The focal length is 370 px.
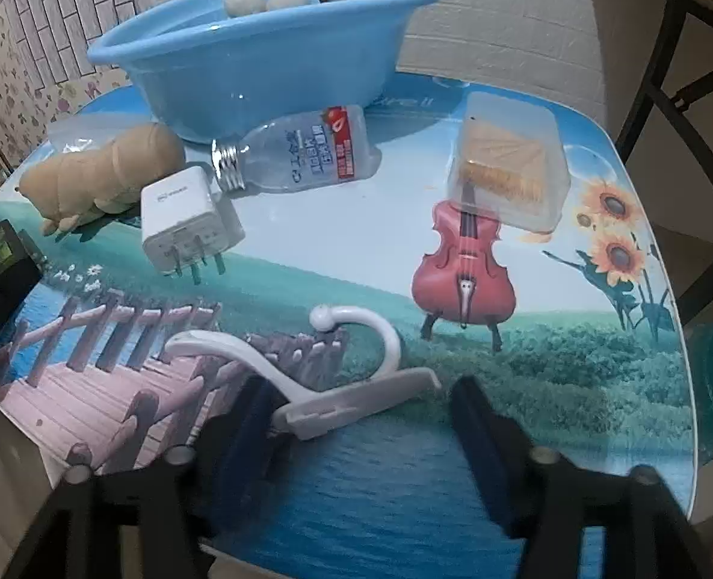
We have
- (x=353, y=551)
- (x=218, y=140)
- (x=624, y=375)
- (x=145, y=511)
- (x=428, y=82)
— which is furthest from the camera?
(x=428, y=82)

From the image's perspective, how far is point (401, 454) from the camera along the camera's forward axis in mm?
116

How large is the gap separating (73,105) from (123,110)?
3.106ft

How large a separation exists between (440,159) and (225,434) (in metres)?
0.191

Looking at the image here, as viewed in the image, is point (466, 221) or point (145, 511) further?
point (466, 221)

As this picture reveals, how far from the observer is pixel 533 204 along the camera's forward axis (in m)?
0.166

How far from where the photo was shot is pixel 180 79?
0.156 metres

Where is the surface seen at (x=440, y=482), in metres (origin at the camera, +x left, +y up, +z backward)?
(-0.028, -0.065, -0.109)

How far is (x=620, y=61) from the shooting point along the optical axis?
49.6 centimetres

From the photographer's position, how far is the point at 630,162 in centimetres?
68.5

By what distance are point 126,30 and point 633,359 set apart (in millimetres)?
399

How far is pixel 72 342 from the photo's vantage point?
142 mm

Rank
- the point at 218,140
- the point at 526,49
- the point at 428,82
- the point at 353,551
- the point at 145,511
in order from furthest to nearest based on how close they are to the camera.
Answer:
1. the point at 526,49
2. the point at 428,82
3. the point at 218,140
4. the point at 353,551
5. the point at 145,511

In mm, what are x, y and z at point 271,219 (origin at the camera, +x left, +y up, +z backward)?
(43, 35, -181)

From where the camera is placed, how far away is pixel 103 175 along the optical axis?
16.3 centimetres

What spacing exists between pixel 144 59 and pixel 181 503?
18.4 cm

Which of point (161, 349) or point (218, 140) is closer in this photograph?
point (161, 349)

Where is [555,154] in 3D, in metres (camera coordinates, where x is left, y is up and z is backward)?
(-0.105, 0.071, -0.165)

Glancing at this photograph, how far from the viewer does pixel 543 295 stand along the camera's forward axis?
15.1 centimetres

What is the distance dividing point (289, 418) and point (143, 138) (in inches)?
6.30

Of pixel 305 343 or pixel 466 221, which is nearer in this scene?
pixel 305 343

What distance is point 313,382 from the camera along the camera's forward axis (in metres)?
0.132

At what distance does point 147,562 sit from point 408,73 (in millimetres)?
356
